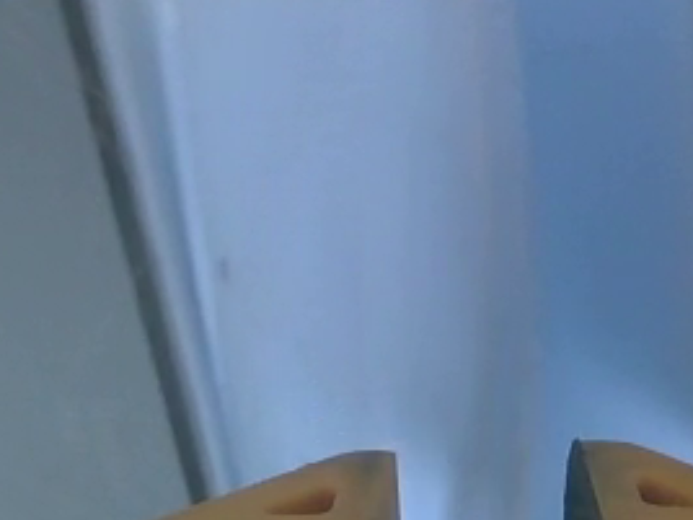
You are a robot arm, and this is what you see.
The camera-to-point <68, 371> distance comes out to one hundred sixty-two millimetres.
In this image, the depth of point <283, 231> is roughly one hundred thirty-four millimetres.
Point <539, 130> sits one hundred fifteen millimetres from the camera.
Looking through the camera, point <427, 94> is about one hundred nineteen millimetres away.
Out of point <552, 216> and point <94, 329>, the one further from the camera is point <94, 329>.
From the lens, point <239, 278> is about one hundred forty millimetres away.
